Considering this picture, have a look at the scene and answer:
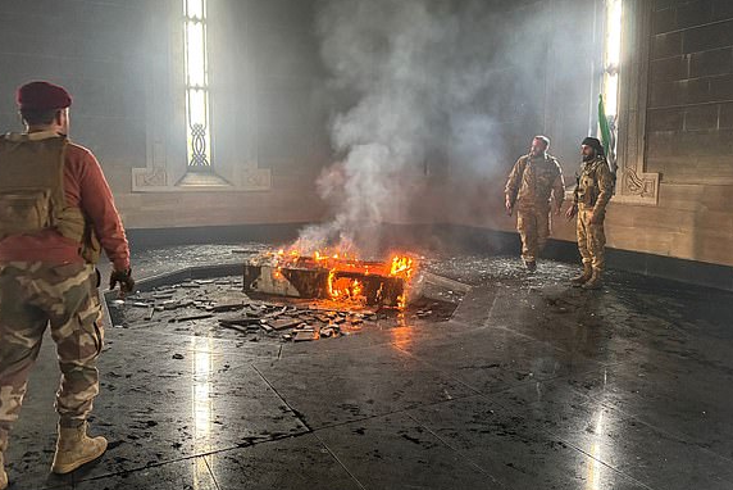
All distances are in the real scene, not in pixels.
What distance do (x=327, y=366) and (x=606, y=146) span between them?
283 inches

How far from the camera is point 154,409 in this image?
3.67m

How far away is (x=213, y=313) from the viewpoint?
22.3ft

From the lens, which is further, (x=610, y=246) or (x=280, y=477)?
(x=610, y=246)

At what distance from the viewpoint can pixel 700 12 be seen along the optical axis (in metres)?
8.47

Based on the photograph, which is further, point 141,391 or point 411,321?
point 411,321

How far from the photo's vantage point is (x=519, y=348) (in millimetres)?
5138

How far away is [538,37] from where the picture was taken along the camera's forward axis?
11.4 meters

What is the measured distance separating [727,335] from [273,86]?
10.7 metres

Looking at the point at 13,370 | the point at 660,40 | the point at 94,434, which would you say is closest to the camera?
the point at 13,370

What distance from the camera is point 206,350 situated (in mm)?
4857

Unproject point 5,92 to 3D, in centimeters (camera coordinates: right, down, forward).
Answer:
(-695, -293, 1106)

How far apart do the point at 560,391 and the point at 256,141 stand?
1073cm

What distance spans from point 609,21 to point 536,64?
5.23 feet

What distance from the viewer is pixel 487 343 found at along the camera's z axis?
5267 millimetres

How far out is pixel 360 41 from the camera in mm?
13949

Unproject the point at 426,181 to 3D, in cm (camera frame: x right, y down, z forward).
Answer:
(149, -159, 1437)

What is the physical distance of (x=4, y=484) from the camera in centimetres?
271

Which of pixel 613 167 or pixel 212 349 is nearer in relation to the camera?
pixel 212 349

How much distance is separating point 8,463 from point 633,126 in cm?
958

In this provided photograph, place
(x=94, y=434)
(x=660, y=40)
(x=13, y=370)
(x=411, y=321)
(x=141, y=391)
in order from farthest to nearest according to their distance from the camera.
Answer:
(x=660, y=40) > (x=411, y=321) > (x=141, y=391) > (x=94, y=434) > (x=13, y=370)

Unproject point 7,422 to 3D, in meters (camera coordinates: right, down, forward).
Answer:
(-1.71, 0.85, 2.75)

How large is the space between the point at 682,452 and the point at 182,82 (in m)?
12.2
